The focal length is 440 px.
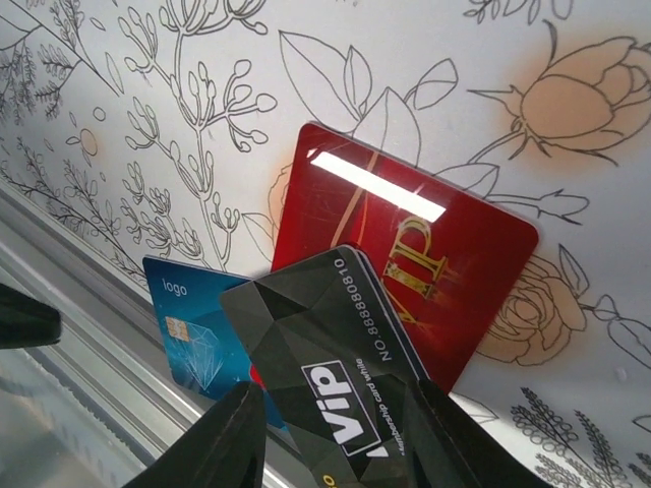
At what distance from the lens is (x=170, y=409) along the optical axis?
17.7 cm

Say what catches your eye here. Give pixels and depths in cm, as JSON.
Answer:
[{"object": "red card", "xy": [426, 254], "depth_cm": 9.1}, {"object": "black Vip card", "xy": [326, 336], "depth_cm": 11.2}, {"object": "blue card", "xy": [193, 346], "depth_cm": 15.3}]

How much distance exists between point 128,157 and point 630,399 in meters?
0.142

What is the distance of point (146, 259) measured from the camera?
0.150m

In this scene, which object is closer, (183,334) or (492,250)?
(492,250)

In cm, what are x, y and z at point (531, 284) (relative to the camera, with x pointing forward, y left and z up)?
(8.1, -3.9, -0.8)

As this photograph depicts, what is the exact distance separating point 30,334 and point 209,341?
6.9 cm

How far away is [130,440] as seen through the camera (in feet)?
0.694

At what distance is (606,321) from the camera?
7.6 cm

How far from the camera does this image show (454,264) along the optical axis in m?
0.088

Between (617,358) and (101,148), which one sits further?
(101,148)

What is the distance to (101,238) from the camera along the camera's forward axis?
164mm

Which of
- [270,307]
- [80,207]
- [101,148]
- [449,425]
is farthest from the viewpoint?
[80,207]

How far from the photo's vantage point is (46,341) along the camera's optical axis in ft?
0.530

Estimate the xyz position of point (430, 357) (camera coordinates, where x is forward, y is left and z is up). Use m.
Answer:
(0.099, -0.024, -0.026)

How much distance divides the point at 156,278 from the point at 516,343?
117 mm

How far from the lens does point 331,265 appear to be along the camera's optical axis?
0.341 feet

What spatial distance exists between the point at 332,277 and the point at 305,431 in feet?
0.181
